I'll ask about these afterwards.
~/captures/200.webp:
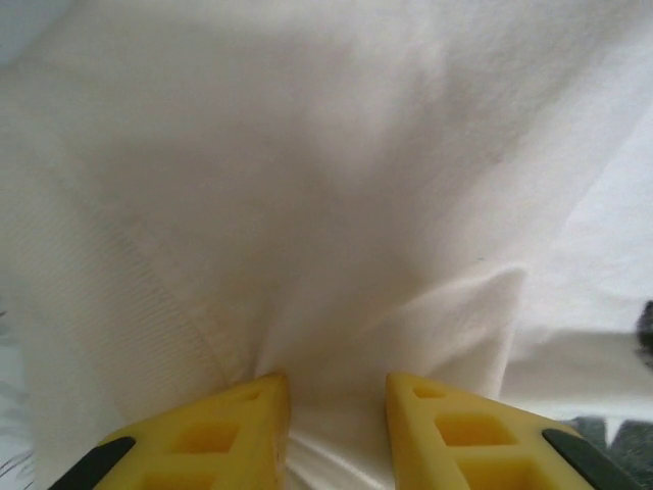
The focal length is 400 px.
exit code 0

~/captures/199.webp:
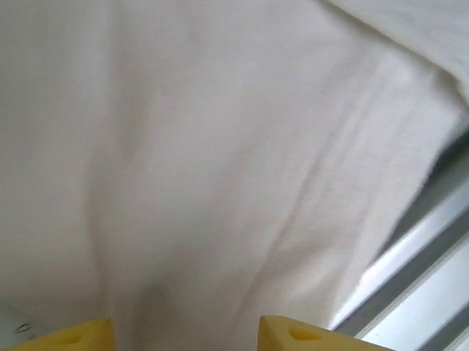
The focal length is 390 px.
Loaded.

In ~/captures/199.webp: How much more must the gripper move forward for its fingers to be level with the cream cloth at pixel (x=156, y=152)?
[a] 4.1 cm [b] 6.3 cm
[a]
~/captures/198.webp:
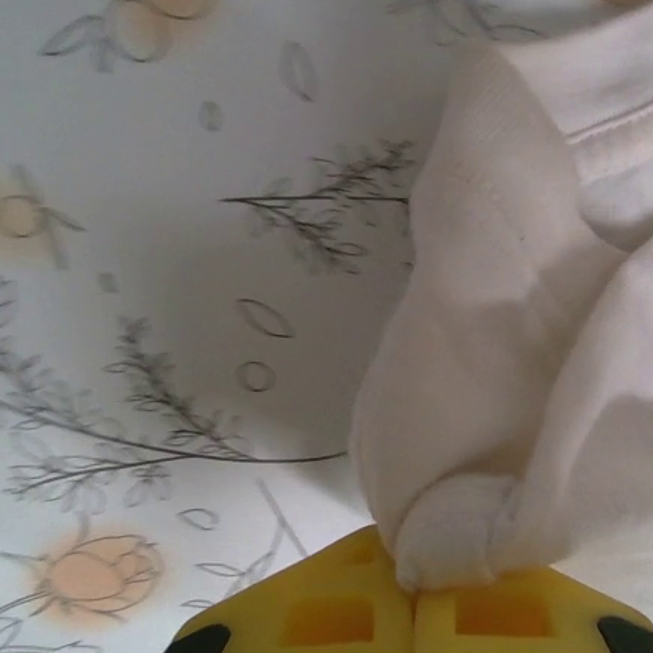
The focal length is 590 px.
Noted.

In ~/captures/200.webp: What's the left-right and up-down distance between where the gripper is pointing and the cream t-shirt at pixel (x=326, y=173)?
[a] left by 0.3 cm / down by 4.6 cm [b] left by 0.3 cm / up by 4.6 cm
[b]
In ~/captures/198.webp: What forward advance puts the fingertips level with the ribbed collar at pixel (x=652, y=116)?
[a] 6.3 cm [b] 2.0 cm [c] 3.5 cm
[a]
